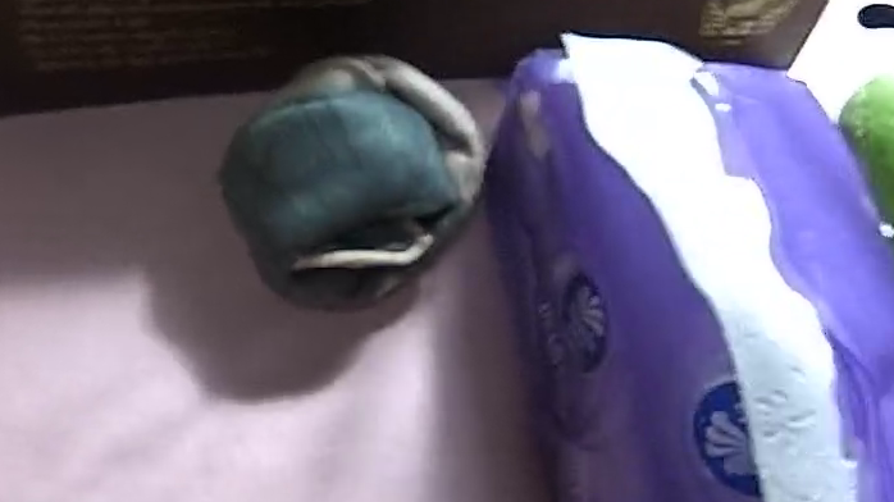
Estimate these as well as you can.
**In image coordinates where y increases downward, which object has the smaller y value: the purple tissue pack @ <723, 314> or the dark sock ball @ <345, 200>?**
The dark sock ball.

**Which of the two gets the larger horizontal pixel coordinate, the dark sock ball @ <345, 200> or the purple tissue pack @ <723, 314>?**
The purple tissue pack.

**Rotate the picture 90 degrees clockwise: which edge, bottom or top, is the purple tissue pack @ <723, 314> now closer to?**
Bottom.

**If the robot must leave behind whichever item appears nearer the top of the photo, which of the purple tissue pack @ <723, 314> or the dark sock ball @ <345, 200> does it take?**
The purple tissue pack.

